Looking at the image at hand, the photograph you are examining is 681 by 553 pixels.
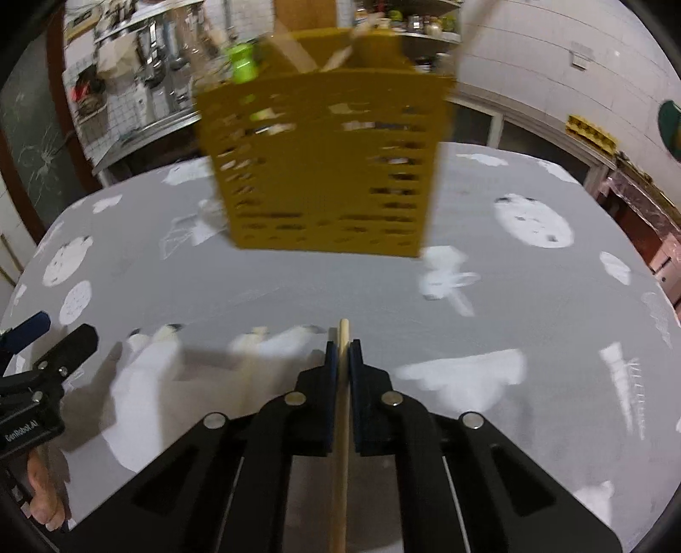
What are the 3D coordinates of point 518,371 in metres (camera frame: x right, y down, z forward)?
(0.110, 0.057, 0.129)

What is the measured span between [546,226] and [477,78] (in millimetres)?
1756

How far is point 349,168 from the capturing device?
14.8cm

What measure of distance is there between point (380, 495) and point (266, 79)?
22.0 cm

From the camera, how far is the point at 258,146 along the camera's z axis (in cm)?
14.0

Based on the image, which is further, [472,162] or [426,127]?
[472,162]

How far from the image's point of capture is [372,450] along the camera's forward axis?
0.061 m

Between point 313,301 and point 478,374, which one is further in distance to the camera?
point 313,301

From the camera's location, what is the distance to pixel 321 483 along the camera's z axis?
9.8cm

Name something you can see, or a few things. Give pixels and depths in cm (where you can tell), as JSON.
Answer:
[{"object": "yellow slotted utensil holder", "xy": [323, 169], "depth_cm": 15.0}, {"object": "wooden chopstick", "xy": [341, 446]}]

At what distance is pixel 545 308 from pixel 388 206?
144 mm

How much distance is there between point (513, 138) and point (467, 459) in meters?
1.297

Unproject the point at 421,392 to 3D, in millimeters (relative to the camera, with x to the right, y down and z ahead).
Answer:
(43, 61, 128)

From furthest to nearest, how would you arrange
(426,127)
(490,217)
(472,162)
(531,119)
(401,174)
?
(531,119), (472,162), (490,217), (401,174), (426,127)

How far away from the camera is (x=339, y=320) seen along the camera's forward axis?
0.158m

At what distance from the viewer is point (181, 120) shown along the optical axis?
67.4 centimetres

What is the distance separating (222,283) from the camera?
182 mm

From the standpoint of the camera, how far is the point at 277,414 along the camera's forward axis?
0.217ft
